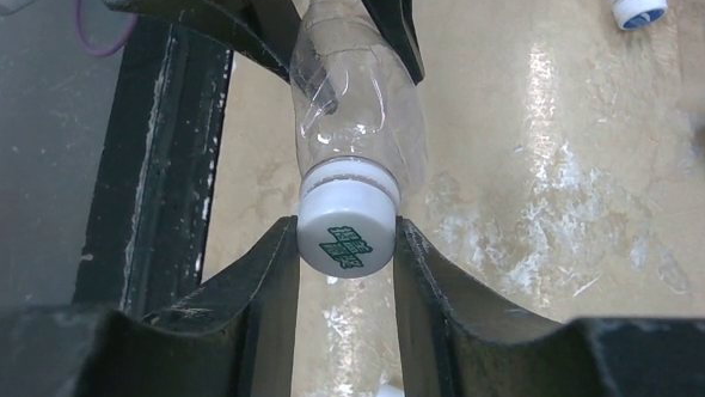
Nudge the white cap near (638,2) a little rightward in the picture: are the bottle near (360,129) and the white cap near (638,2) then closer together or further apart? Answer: further apart
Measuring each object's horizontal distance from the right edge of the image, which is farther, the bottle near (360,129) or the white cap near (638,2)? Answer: the bottle
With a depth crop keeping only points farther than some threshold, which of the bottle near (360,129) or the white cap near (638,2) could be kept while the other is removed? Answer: the white cap
